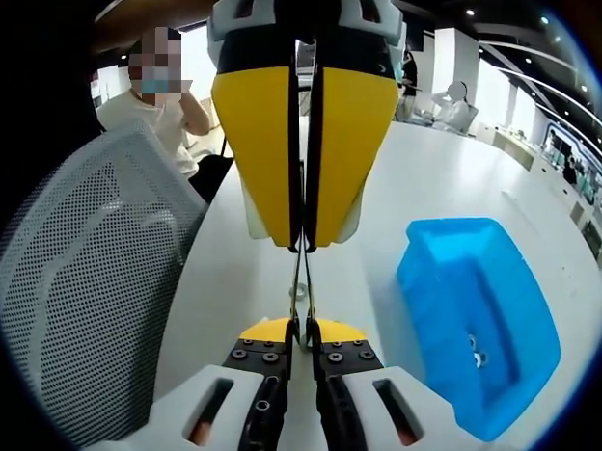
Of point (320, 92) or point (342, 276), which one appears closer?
point (320, 92)

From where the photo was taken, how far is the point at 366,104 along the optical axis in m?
0.041

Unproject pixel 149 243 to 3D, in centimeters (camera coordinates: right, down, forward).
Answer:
(-15.7, 1.8, 16.8)

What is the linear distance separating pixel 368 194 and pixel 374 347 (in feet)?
0.633

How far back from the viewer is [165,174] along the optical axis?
0.194m

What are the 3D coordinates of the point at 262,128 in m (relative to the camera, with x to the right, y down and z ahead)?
(-0.009, -0.022, 0.042)

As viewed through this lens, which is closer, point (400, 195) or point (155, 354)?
point (155, 354)

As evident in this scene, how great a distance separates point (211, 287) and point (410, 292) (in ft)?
0.540

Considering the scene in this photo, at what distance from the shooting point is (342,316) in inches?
5.50

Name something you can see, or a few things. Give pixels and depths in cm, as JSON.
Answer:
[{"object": "container", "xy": [477, 280], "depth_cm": 14.2}]

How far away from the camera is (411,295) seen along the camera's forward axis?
134 millimetres

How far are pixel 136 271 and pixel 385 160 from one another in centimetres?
40.7

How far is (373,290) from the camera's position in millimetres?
154

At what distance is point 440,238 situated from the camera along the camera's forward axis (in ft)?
0.459

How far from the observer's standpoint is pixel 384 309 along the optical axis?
0.140m

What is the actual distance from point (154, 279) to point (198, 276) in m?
0.053

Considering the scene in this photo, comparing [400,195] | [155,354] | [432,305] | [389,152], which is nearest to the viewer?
[432,305]

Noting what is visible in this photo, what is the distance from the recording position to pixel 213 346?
0.395ft
